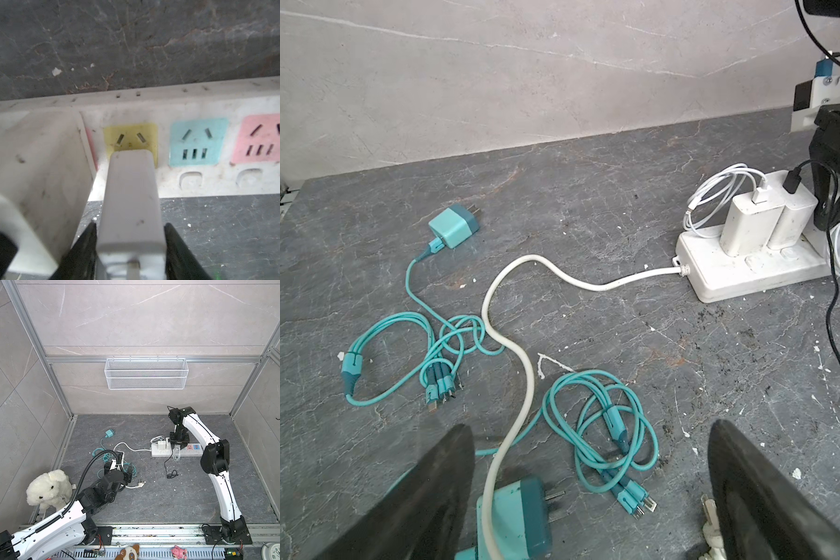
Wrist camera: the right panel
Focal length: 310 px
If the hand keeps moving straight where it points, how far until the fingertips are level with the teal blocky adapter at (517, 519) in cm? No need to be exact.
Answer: approx. 6 cm
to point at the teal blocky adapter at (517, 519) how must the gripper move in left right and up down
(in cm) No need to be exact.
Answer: 5 cm left, then 15 cm down
